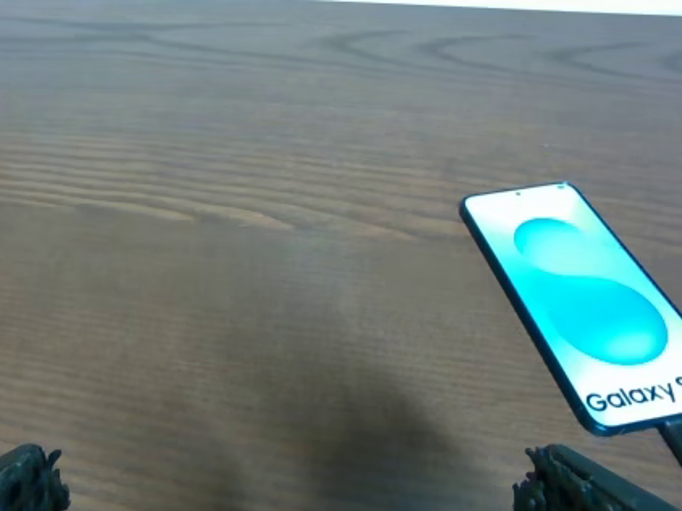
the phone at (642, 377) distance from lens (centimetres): 23.6
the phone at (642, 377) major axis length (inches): 6.2
